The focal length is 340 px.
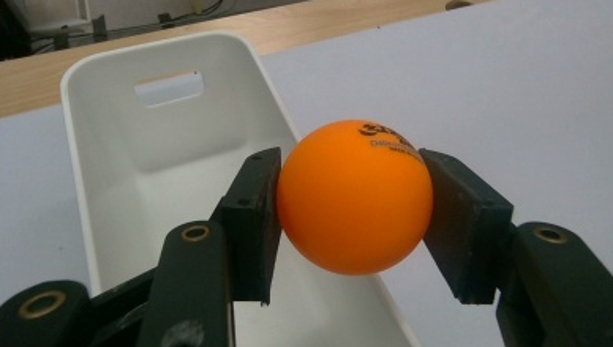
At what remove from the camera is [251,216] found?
74 mm

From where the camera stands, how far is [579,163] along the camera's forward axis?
289 millimetres

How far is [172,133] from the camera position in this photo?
0.793 ft

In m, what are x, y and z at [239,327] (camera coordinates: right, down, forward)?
(-0.040, 0.093, 0.207)

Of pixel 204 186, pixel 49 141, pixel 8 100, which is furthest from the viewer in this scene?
pixel 8 100

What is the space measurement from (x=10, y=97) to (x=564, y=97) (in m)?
0.53

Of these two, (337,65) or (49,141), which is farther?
(337,65)

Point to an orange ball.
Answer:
(354, 196)

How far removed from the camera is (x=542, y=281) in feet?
0.19

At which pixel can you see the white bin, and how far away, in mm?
(122,152), 231 mm

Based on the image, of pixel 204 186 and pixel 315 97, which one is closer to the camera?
pixel 204 186

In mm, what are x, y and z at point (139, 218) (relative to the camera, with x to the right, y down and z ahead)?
(-113, 30, 234)

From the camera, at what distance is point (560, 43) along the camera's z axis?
0.38 m

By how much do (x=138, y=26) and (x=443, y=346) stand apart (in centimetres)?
177.4

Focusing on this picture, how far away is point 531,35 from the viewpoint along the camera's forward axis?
1.272ft

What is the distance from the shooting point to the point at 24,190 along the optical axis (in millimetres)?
254

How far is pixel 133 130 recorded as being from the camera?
0.23m

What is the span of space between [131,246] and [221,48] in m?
0.13

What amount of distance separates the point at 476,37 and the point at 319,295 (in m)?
0.34
